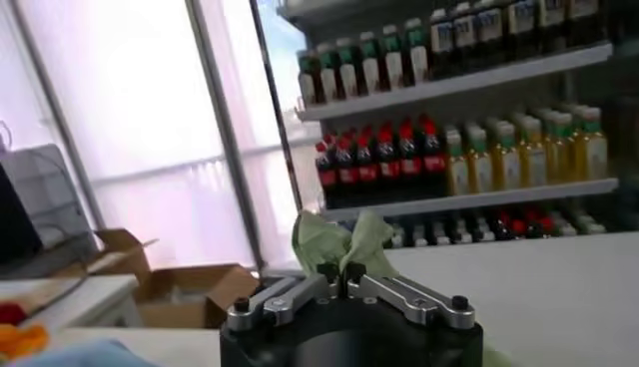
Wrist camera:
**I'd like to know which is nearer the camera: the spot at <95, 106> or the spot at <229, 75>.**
the spot at <229, 75>

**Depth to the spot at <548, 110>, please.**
around 39.7 in

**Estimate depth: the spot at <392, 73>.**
around 40.6 in

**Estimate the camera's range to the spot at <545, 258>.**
around 20.1 in

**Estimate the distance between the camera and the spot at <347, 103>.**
around 41.7 in

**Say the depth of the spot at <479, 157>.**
around 39.6 in

